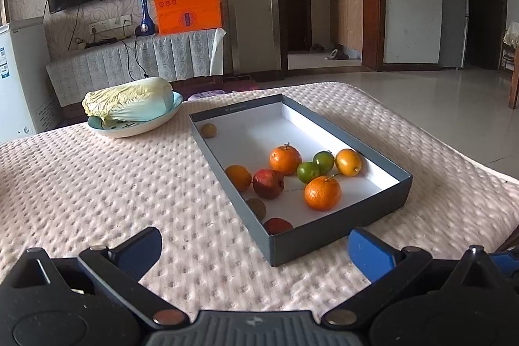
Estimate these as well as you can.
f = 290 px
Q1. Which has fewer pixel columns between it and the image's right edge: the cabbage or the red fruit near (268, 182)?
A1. the red fruit

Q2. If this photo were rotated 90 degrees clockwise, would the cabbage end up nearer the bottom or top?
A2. top

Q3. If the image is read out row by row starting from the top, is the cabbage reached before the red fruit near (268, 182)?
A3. yes

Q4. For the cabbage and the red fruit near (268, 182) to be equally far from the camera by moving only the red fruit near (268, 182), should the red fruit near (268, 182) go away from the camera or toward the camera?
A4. away from the camera

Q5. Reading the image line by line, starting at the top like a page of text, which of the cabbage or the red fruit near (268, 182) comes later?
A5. the red fruit

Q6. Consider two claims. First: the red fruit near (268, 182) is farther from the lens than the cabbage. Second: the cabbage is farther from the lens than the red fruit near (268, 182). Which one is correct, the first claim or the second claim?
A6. the second claim

